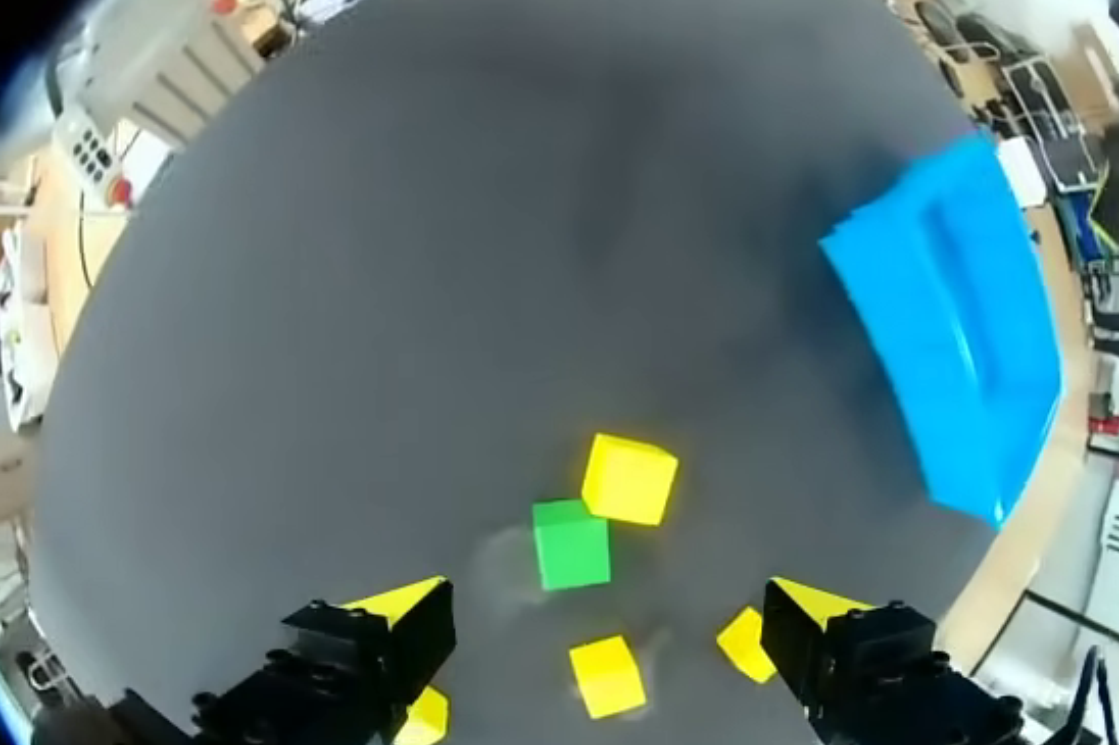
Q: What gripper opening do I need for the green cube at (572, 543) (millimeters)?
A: ~30 mm
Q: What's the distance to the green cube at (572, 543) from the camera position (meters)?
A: ~0.171 m
